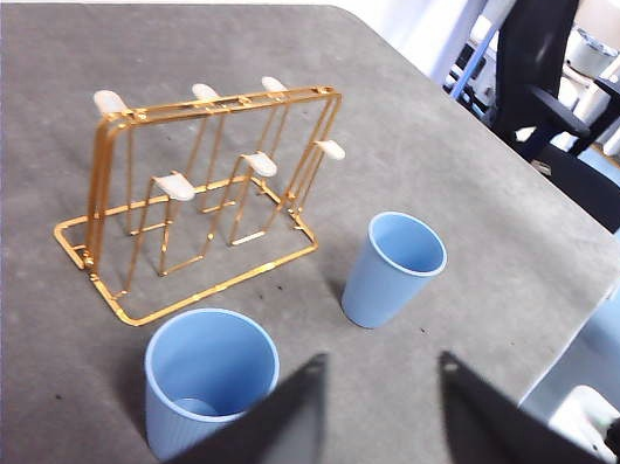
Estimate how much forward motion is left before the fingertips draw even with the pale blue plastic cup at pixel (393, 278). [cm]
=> Still 34.2 centimetres.
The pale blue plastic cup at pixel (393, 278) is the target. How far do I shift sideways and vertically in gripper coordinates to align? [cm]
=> You'd move 1.0 centimetres right and 11.5 centimetres down.
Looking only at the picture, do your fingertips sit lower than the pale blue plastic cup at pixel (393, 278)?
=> Yes.
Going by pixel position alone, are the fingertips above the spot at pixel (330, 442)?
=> Yes.
